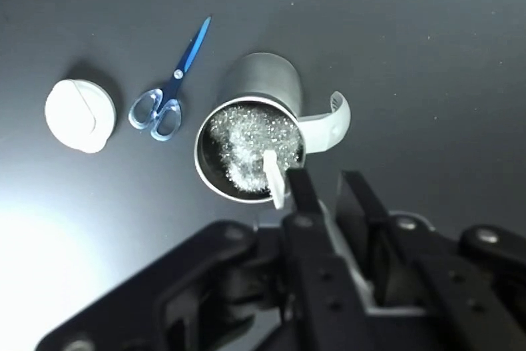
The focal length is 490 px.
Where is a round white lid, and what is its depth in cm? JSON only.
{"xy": [80, 107], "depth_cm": 60.0}
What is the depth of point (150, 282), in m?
0.10
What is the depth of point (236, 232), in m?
0.12
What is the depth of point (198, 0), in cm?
56.4
